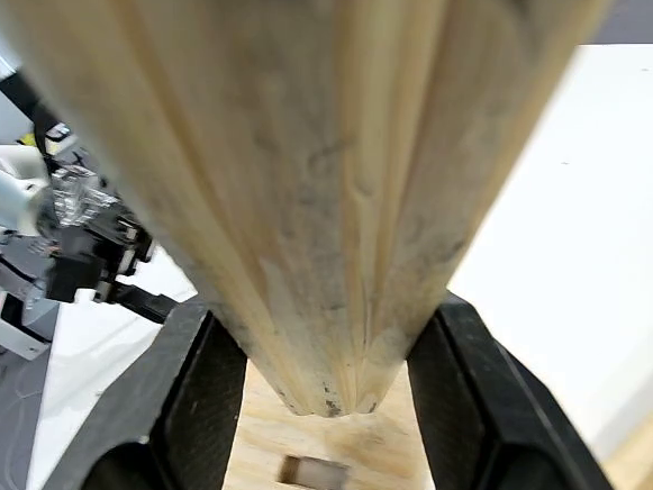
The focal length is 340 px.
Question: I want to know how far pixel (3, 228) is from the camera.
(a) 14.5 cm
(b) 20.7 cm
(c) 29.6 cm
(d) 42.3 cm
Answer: c

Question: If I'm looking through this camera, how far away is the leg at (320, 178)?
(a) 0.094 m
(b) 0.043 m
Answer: b

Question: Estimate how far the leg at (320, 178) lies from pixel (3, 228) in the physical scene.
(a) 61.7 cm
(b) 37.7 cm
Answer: b

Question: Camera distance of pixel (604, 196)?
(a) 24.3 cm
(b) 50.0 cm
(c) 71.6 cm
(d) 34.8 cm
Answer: a

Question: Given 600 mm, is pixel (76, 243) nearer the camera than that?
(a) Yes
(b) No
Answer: a

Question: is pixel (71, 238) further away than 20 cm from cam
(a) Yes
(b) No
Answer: a

